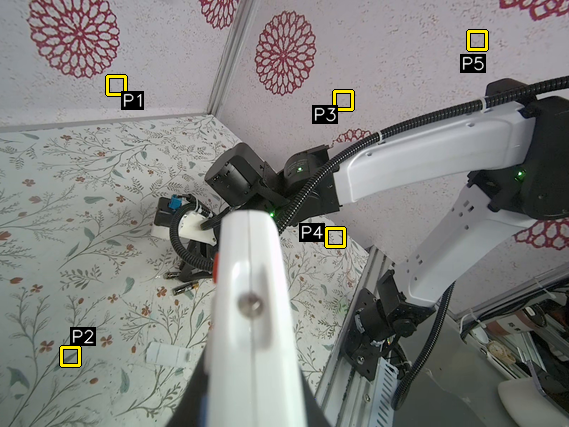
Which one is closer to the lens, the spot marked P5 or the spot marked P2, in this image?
the spot marked P2
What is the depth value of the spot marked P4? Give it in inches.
28.8 in
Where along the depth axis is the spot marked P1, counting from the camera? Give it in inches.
21.9 in
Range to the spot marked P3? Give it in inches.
28.0 in
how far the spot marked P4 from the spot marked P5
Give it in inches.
19.9 in
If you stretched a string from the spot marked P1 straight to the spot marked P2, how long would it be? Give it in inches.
23.2 in
